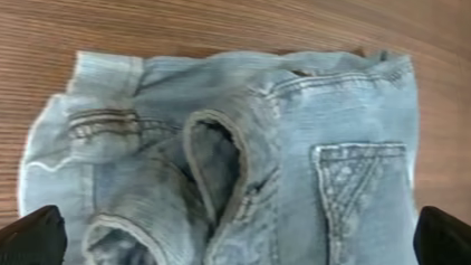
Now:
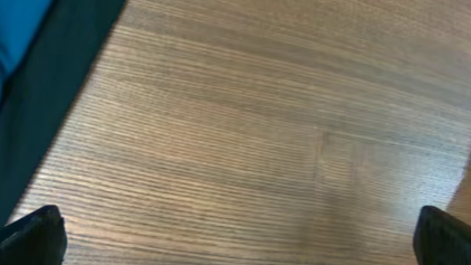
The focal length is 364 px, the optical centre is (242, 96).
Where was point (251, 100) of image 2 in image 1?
[73, 9]
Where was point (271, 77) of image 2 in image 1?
out of view
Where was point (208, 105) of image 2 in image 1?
[7, 19]
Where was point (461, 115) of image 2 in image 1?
[330, 19]
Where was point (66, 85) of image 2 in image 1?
out of view
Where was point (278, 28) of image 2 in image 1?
out of view
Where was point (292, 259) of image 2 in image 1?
hidden
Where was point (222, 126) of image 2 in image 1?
[34, 47]
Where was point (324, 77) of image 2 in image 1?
out of view
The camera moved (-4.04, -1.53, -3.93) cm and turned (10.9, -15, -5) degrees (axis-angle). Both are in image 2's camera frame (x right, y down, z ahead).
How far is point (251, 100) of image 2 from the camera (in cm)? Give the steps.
Match in image 1: (73, 9)
Lens distortion: small
With the camera's turn undone = (73, 9) rotated by (-10.9, 15, 5) degrees = (186, 75)
Parallax in x = 186 − 251 = -65 px
Pixels from centre = 186 − 242 = -56 px
Depth = (focal length × move right − pixels from centre × move ahead) / parallax = (364 × (-4.04) − (-56) × (-3.93)) / (-65) = (-1470.56 − 220.08) / (-65) = -1690.64 / (-65) = 26.0 cm
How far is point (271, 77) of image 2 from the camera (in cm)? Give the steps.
Match in image 1: out of view, so can't triangulate
Depth ≈ 26.4 cm
